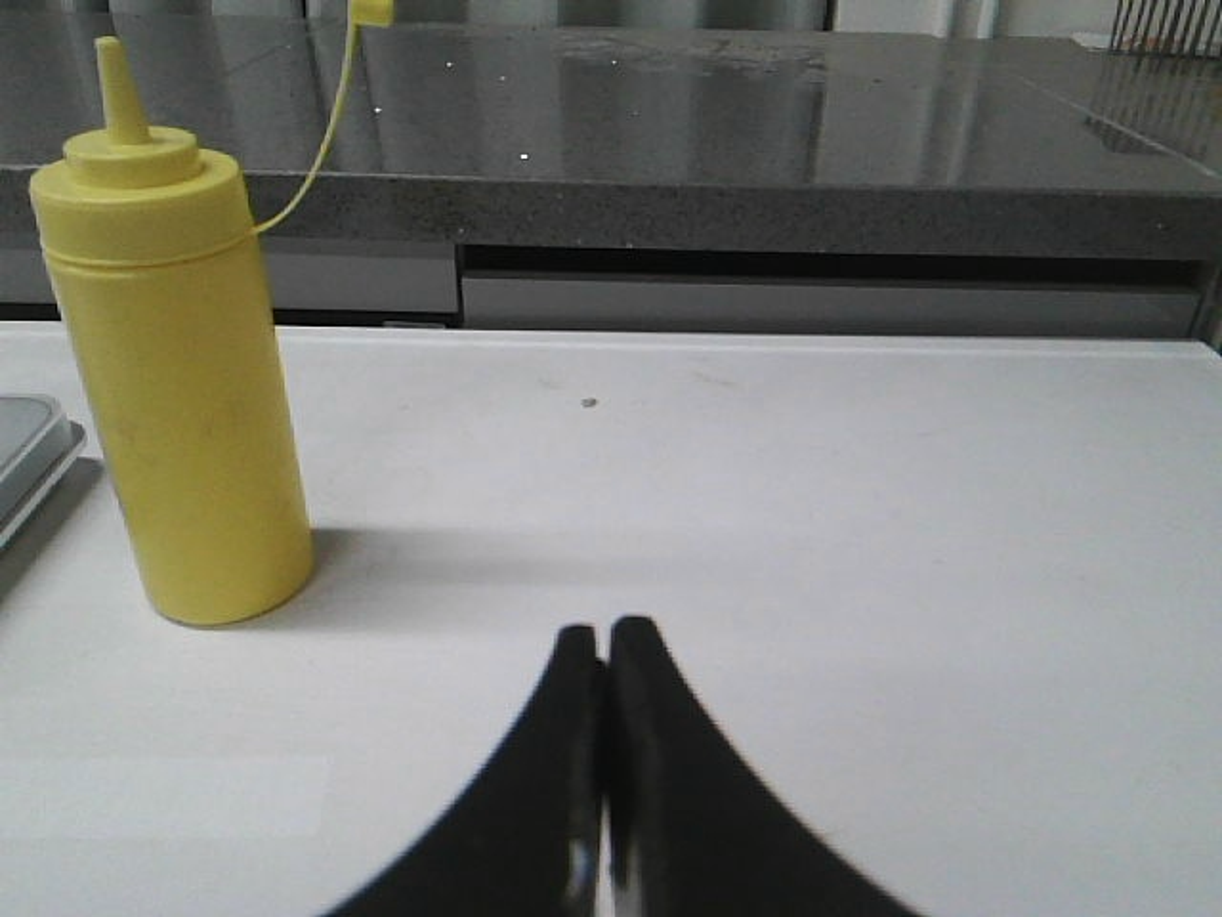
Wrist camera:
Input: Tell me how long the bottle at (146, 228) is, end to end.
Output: 20.0 centimetres
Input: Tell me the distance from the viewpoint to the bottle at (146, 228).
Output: 27.5 centimetres
